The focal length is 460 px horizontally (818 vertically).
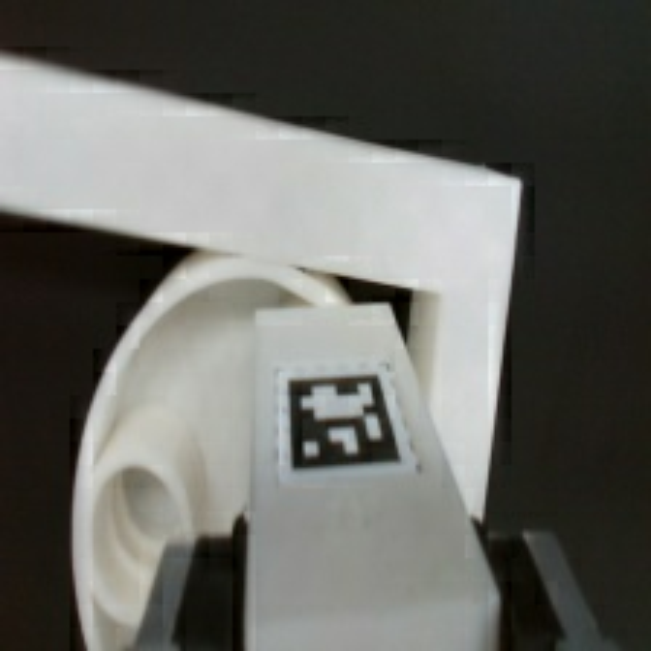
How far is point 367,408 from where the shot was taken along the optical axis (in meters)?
0.09

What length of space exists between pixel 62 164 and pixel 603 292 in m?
0.18

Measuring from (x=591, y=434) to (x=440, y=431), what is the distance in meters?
0.07

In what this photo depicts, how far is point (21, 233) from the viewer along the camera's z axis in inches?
5.97

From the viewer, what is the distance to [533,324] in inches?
6.64

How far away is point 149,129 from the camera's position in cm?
12.2

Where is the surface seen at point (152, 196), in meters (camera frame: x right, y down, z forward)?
(-0.048, -0.019, 0.125)

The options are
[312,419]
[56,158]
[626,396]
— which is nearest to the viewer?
[312,419]

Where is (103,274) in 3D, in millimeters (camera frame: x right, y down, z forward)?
(-76, -9, 155)

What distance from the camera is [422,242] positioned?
0.434ft

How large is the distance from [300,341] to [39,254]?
0.10 meters

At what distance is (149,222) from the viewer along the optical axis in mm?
126

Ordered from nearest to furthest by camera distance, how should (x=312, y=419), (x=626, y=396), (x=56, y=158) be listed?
(x=312, y=419), (x=56, y=158), (x=626, y=396)

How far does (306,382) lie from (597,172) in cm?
12.4

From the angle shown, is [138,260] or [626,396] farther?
[626,396]

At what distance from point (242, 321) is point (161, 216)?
0.04 meters

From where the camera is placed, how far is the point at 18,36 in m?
0.14

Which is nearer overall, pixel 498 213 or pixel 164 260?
pixel 498 213

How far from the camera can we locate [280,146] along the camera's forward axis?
125mm

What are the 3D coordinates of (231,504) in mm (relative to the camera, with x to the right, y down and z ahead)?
(-35, 37, 163)

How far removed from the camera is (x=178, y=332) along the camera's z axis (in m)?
0.15

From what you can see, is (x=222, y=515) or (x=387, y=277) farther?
(x=222, y=515)

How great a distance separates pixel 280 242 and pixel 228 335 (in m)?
0.04
